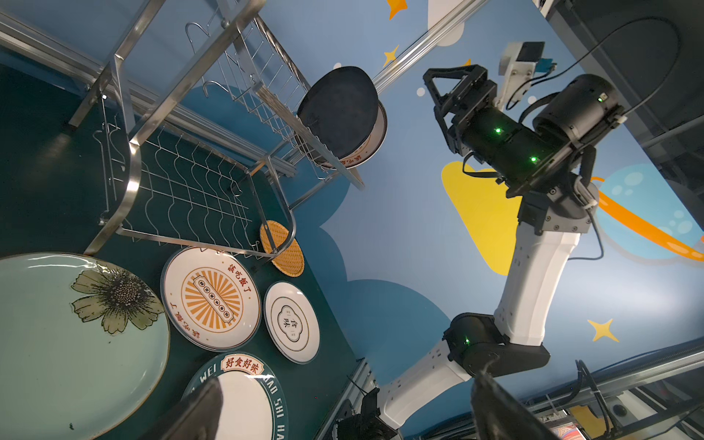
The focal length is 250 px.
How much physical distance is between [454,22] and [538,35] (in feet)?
0.748

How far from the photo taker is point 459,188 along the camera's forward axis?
0.758 m

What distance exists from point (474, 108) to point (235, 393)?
53.8 cm

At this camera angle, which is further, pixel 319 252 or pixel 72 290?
pixel 319 252

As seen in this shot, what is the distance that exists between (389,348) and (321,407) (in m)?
0.337

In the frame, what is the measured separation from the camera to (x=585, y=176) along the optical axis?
1.018ft

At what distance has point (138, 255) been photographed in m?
0.384

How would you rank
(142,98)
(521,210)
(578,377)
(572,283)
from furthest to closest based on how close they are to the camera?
(572,283) → (578,377) → (142,98) → (521,210)

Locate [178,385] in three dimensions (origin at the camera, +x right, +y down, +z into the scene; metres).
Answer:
(-0.237, 0.184, 0.347)

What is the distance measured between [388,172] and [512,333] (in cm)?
57.4

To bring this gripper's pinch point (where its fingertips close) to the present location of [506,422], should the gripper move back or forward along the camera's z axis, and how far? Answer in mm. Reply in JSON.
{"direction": "back", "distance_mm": 22}

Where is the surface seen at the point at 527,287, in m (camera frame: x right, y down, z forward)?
(0.273, 0.061, 0.372)

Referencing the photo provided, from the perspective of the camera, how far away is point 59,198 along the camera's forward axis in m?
0.332

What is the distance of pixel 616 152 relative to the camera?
64.0 centimetres

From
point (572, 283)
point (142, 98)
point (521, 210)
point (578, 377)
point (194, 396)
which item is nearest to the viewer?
point (194, 396)

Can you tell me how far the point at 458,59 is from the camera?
0.752 metres

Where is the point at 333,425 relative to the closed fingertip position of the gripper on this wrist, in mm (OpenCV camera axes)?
(-30, 335, 471)

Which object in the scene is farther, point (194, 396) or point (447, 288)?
point (447, 288)

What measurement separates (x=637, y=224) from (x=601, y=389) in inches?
15.87

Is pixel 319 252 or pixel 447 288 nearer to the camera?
pixel 447 288

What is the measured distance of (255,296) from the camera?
533 mm

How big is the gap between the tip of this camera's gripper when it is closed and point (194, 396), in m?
0.051

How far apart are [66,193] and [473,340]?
2.111ft

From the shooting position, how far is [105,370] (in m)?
0.285

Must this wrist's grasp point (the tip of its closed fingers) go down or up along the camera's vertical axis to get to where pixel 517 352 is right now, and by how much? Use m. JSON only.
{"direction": "down", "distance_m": 0.109}

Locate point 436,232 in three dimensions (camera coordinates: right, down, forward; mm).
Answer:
(283, -34, 781)

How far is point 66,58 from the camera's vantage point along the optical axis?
14.06 inches
